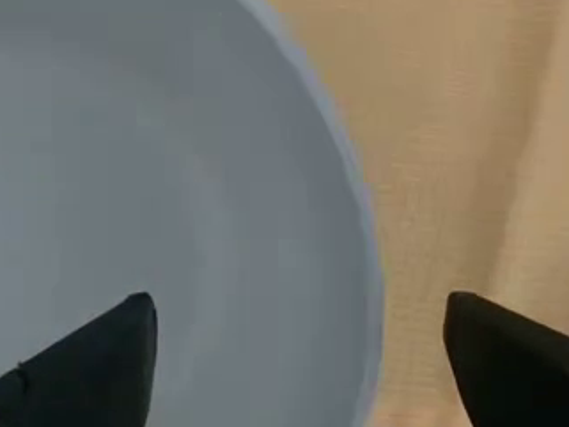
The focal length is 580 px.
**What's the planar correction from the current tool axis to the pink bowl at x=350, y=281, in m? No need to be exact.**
The camera can't see the pink bowl from here.

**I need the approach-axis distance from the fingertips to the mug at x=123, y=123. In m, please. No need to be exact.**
I can't see the mug here.

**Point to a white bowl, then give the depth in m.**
x=2, y=202, 0.16m

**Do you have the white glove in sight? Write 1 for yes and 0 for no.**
0

